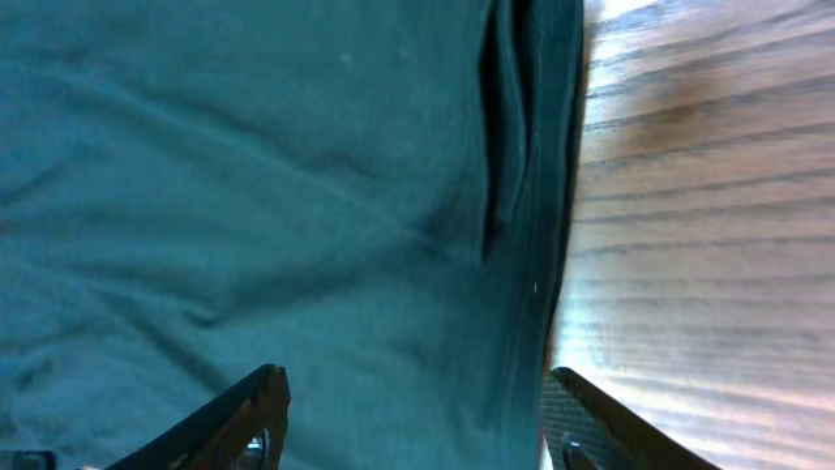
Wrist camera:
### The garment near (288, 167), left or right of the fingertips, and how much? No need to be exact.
left 5 centimeters

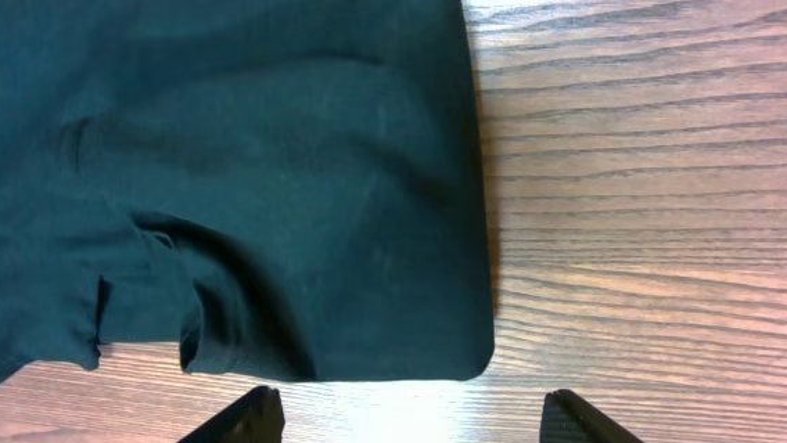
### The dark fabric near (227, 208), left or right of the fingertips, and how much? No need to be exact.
left 10 centimeters

